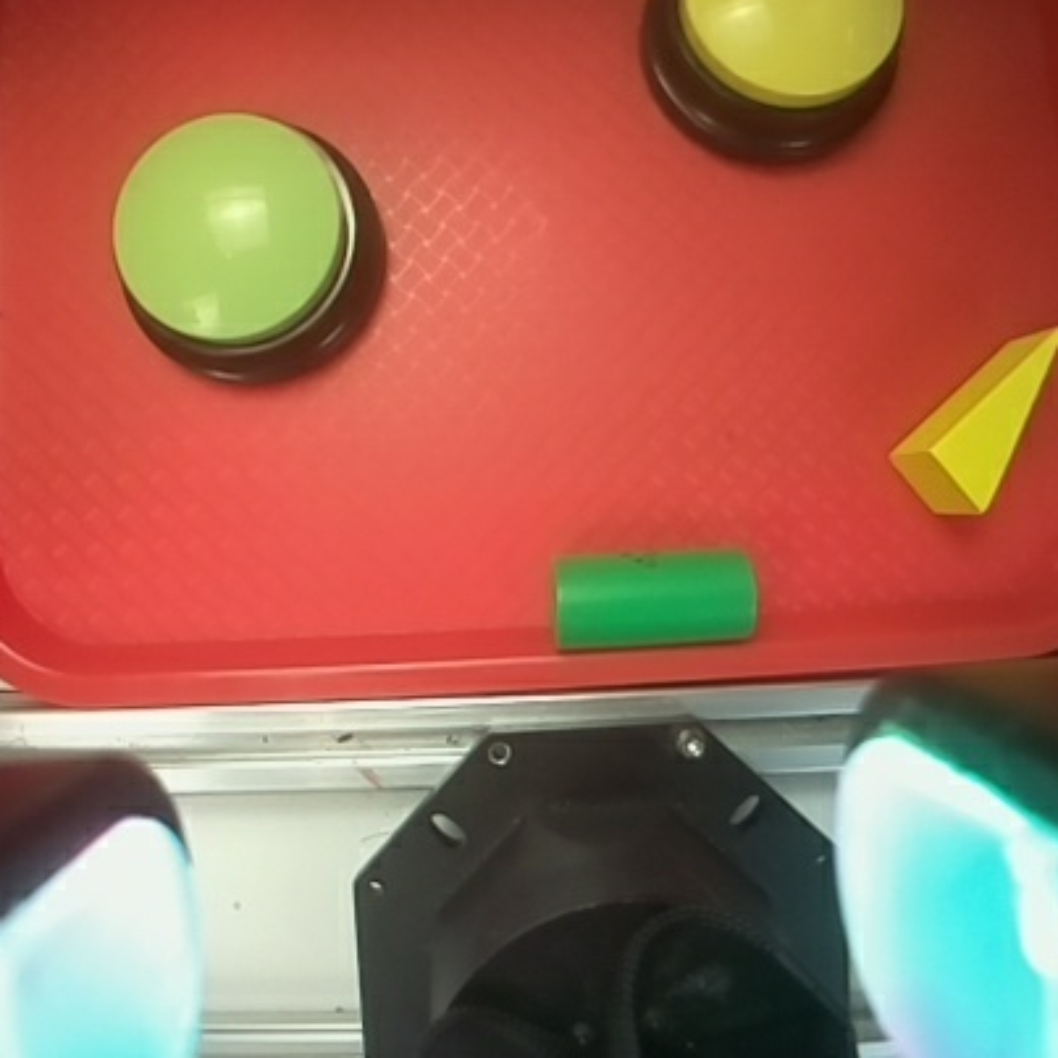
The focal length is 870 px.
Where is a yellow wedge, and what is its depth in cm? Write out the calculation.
Position in the image: (983, 426)
Endpoints: (920, 500), (1052, 368)
Apparent size = sqrt((1052 - 920)^2 + (500 - 368)^2) = 187 px
True size ≈ 5.7 cm
Depth = focal length * true size / apparent size = 870 * 5.7 / 187 = 26.5 cm
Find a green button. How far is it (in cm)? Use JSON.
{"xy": [234, 232], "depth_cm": 25.6}
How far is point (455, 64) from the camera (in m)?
0.294
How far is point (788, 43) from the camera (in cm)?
25.7
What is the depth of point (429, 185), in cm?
29.2
